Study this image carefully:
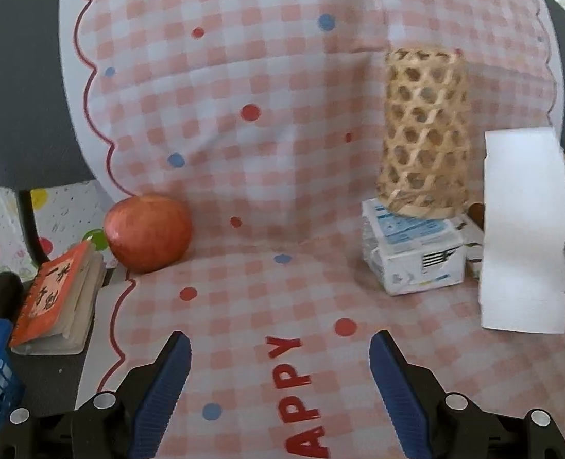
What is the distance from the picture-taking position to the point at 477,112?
28.7cm

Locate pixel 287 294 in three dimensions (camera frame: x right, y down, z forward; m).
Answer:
(0.004, 0.048, 0.232)

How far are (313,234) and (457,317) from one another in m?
0.167

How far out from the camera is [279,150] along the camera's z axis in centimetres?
26.6

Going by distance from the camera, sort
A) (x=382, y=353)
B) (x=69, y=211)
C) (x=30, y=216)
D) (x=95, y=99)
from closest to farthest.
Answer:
1. (x=382, y=353)
2. (x=95, y=99)
3. (x=30, y=216)
4. (x=69, y=211)

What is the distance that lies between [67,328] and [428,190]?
11.63 inches

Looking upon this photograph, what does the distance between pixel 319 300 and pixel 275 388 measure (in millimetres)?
75

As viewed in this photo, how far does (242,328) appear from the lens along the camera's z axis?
0.209 metres

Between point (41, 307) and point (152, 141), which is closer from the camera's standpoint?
point (41, 307)

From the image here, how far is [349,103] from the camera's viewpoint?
0.261 metres

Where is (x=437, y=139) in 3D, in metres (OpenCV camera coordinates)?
(0.118, -0.070, 0.216)

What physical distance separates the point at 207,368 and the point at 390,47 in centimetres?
29.7

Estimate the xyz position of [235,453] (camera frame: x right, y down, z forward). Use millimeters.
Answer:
(-25, 117, 137)

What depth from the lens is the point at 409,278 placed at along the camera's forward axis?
22.3 centimetres

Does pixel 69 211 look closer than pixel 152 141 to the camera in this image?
No

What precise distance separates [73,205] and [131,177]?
0.706 ft

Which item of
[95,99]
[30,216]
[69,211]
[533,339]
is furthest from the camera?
[69,211]

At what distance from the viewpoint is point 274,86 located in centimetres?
23.4

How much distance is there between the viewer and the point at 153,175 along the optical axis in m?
0.271

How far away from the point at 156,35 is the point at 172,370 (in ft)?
0.787

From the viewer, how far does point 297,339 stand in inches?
7.78

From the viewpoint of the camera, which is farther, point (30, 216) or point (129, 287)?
point (30, 216)

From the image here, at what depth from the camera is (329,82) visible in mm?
240
